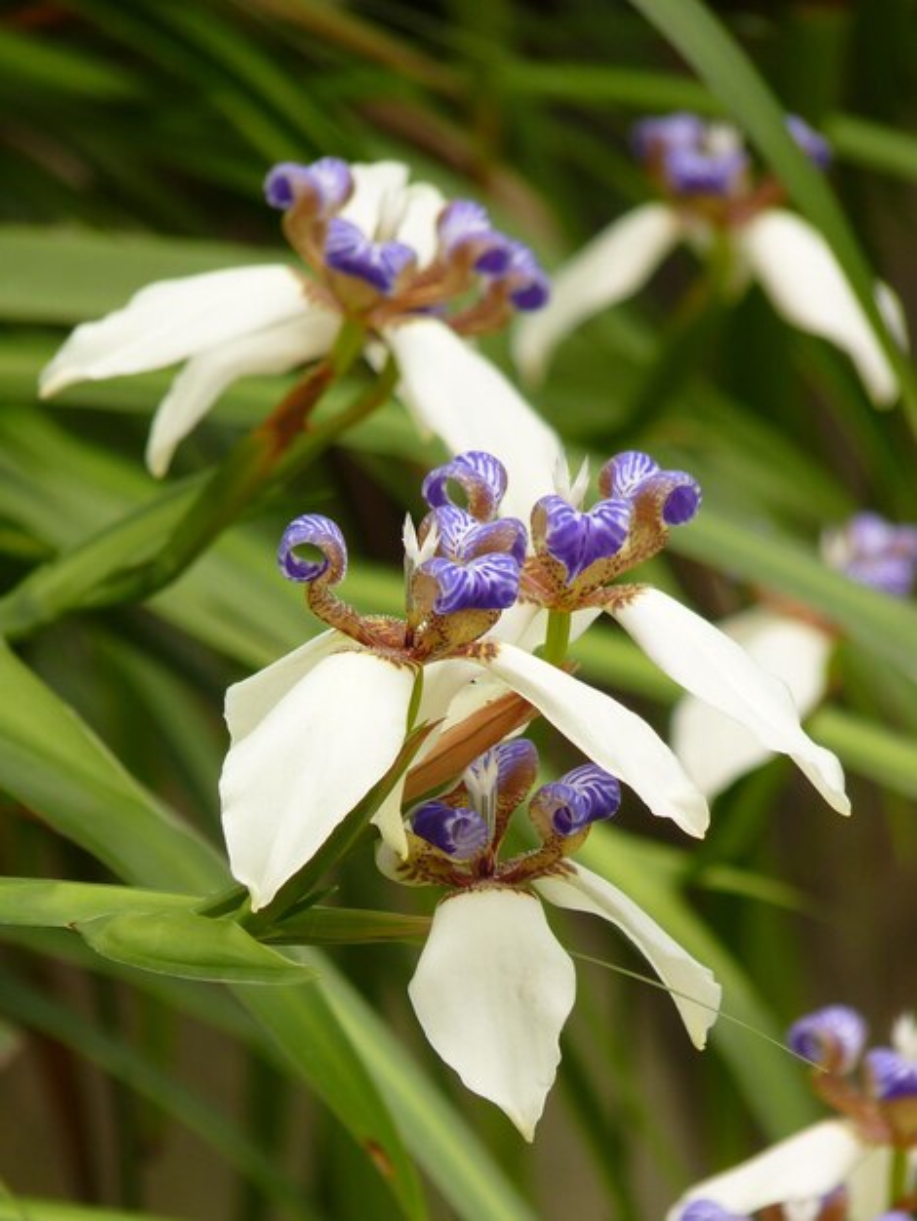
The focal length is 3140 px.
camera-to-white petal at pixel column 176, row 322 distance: 23.0 inches.
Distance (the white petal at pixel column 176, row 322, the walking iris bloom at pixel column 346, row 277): 1.4 inches.
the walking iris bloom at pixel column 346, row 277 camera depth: 23.4 inches.
